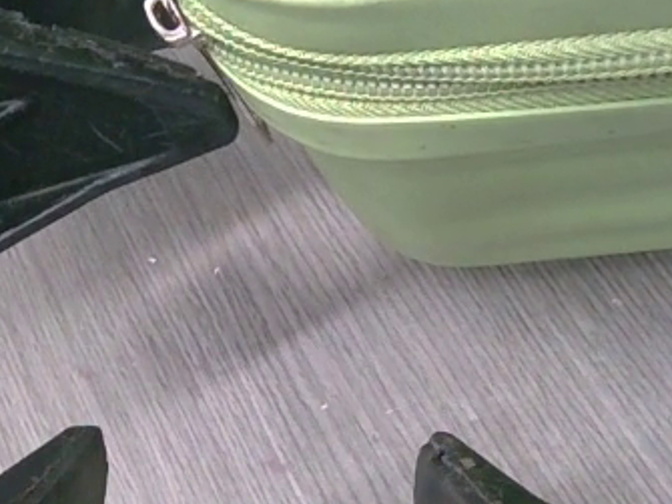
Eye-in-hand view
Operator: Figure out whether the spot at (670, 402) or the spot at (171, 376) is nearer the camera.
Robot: the spot at (670, 402)
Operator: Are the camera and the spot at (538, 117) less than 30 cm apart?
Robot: yes
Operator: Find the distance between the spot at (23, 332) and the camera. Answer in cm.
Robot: 28.7 cm
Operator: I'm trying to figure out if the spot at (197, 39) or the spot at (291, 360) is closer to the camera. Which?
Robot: the spot at (197, 39)
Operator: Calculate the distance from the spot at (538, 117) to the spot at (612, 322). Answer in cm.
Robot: 12.4 cm
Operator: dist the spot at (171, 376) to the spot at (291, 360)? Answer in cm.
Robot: 4.0 cm
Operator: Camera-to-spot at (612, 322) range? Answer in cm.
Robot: 23.7 cm
